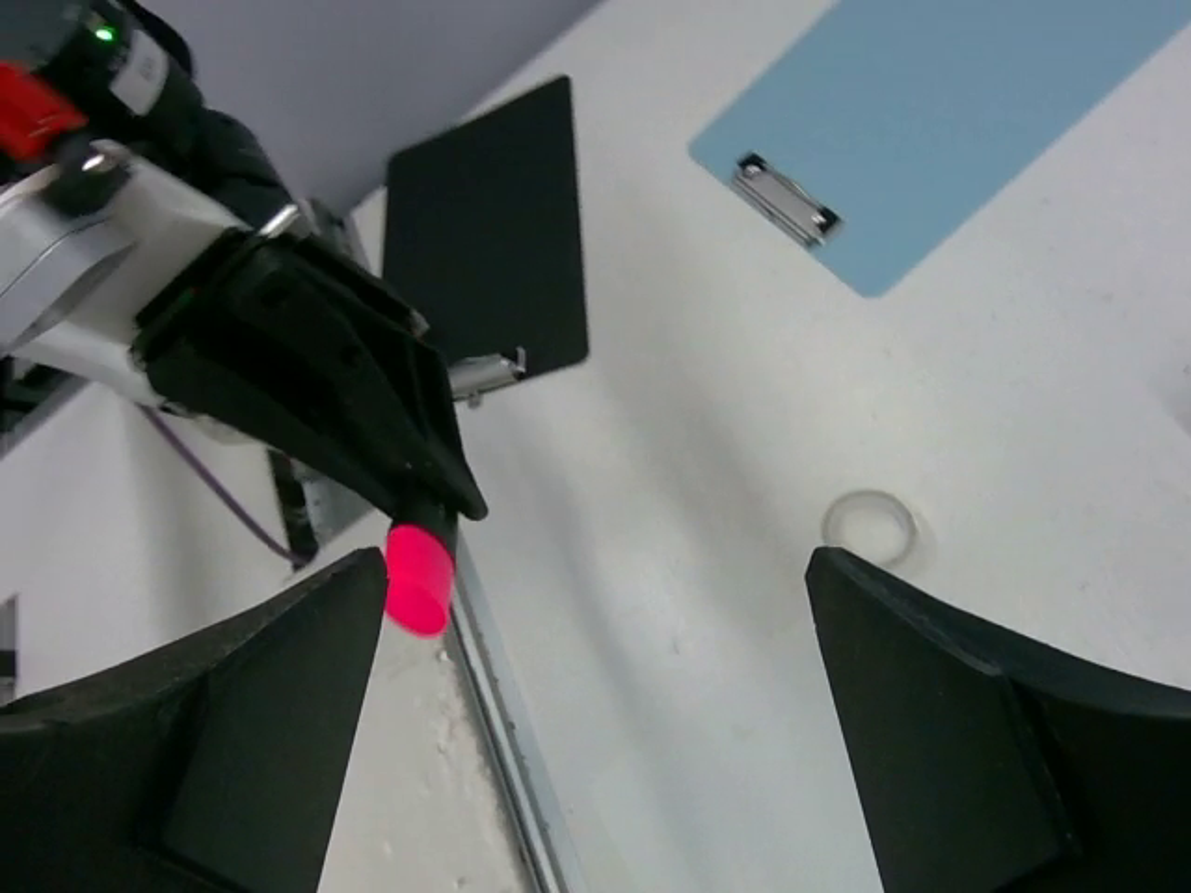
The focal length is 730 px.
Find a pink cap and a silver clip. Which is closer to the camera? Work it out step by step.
Pink cap: at (419, 562), depth: about 22.7 cm
Silver clip: at (763, 186), depth: about 54.0 cm
Compare the depths: 22.7 < 54.0
Answer: pink cap
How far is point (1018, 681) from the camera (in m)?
0.08
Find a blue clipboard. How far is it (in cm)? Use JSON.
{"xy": [903, 110], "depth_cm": 50.9}
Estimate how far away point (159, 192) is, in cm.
22.0
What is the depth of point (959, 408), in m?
0.43
